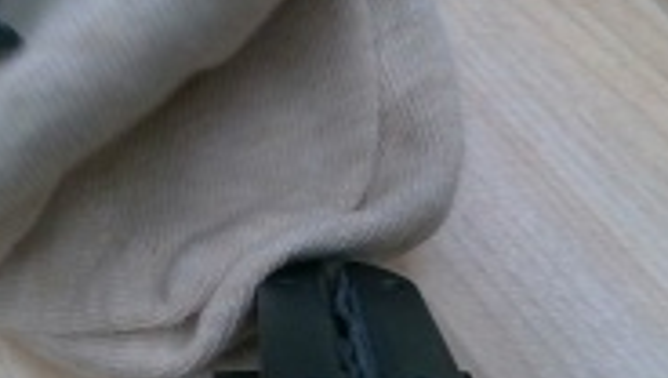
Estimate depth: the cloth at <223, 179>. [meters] Approximately 0.089 m.
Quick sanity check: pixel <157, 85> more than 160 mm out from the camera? No.
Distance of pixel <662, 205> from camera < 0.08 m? No.
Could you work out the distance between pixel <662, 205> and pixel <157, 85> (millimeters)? approx 83 mm
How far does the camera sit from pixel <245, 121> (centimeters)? Looks like 8.9 cm.
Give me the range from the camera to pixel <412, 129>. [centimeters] Close to 9.3 cm.
